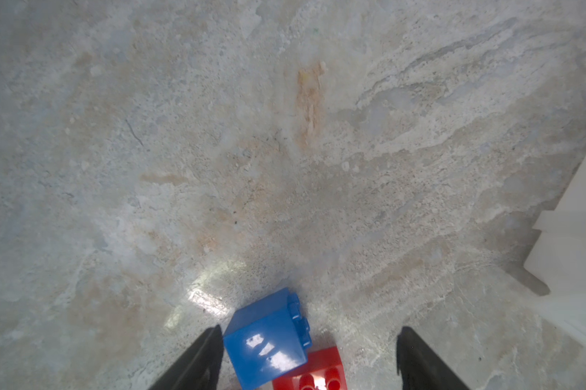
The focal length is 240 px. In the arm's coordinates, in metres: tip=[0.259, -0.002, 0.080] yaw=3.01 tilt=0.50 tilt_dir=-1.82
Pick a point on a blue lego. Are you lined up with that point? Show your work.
Blue lego: at (268, 339)
Spot straight below the gripper: (300, 283)
Offset right in the image ≈ -0.019 m
Offset up in the image ≈ -0.020 m
Image right, in the arm's axes = (cos(yaw), sin(yaw)) = (cos(3.01), sin(3.01)) = (-0.991, 0.131)
Image up, in the arm's axes = (-sin(yaw), cos(yaw)) = (-0.131, -0.991)
Move = offset right × image right + offset up × image up = -0.019 × (-0.991, 0.131) + (-0.020) × (-0.131, -0.991) = (0.021, 0.017) m
Goal = tip + move = (0.259, -0.002) + (0.021, 0.017) = (0.280, 0.015) m
Distance to move = √(0.021² + 0.017²) = 0.027 m
Lined up (within 0.02 m)? 0.027 ≥ 0.02, so no
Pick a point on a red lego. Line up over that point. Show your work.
Red lego: at (311, 382)
Spot straight below the gripper: (300, 283)
Offset right in the image ≈ 0.007 m
Offset up in the image ≈ -0.051 m
Image right, in the arm's axes = (cos(yaw), sin(yaw)) = (cos(3.01), sin(3.01)) = (-0.991, 0.131)
Image up, in the arm's axes = (-sin(yaw), cos(yaw)) = (-0.131, -0.991)
Move = offset right × image right + offset up × image up = 0.007 × (-0.991, 0.131) + (-0.051) × (-0.131, -0.991) = (0.000, 0.051) m
Goal = tip + move = (0.259, -0.002) + (0.000, 0.051) = (0.259, 0.049) m
Distance to move = √(0.000² + 0.051²) = 0.051 m
Already lined up (within 0.02 m)? 0.051 ≥ 0.02, so no
